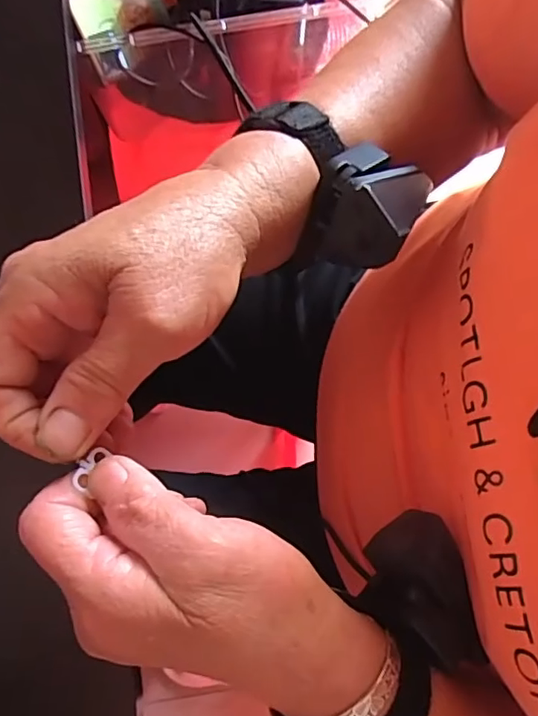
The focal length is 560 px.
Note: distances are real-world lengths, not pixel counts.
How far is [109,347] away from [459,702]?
0.667ft

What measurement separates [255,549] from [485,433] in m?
0.09

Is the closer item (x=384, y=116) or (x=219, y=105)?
(x=384, y=116)

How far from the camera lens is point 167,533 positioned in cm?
16.9

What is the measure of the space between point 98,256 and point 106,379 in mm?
41

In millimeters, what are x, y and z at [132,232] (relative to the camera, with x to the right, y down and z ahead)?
(-47, -41, 196)

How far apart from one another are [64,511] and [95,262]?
0.275 ft

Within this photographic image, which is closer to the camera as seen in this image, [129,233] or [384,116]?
[129,233]

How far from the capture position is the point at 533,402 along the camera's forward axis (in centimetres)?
18.6

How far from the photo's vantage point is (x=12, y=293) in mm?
188

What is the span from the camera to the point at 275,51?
635 millimetres

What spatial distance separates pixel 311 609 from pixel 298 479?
30.1 cm

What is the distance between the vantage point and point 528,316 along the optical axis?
0.19 metres

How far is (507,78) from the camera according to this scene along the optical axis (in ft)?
0.87

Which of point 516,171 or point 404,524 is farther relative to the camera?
point 404,524

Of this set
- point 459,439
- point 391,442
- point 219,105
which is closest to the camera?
point 459,439

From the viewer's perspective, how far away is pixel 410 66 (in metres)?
0.28

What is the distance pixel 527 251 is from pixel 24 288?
16.6 cm

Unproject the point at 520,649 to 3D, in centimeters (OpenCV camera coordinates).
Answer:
(8.5, 9.8, 17.9)

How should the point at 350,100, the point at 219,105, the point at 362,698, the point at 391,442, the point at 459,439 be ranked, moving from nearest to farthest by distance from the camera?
the point at 362,698 < the point at 459,439 < the point at 350,100 < the point at 391,442 < the point at 219,105

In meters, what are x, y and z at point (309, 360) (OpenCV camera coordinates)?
(0.032, 0.004, 0.463)

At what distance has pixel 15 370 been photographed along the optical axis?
0.19 m

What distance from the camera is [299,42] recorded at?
2.041ft
